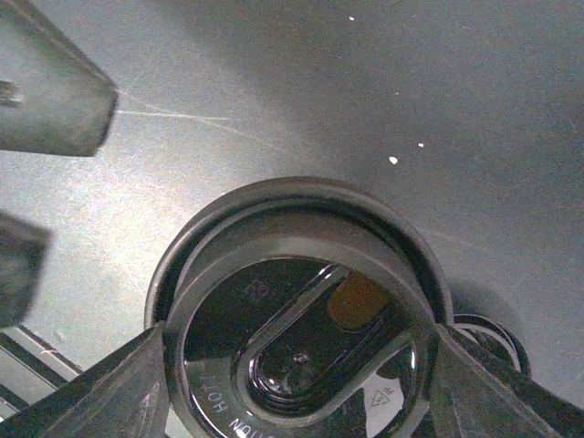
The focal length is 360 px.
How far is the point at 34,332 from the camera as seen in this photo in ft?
0.725

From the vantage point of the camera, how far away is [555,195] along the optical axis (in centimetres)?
20.3

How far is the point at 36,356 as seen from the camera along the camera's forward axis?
223 millimetres

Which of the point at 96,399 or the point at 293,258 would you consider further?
the point at 293,258

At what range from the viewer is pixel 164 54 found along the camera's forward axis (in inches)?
7.71

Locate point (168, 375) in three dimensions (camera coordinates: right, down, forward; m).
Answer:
(-0.027, 0.034, 0.079)

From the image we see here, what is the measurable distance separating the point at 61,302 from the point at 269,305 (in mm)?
188

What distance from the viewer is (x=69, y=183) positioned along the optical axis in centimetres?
20.7

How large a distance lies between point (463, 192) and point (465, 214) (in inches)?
0.53

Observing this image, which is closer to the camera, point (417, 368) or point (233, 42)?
point (417, 368)

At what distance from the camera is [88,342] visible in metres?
0.221

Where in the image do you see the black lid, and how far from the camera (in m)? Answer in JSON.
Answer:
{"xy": [301, 319], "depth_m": 0.091}

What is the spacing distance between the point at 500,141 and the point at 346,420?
6.97 inches

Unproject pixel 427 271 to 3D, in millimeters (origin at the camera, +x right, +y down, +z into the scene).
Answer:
(38, 14, 98)

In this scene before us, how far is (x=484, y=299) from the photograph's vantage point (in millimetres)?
213

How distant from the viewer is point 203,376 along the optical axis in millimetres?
91

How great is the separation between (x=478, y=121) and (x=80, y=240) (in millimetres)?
241

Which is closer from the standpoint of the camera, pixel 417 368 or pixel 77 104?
pixel 77 104
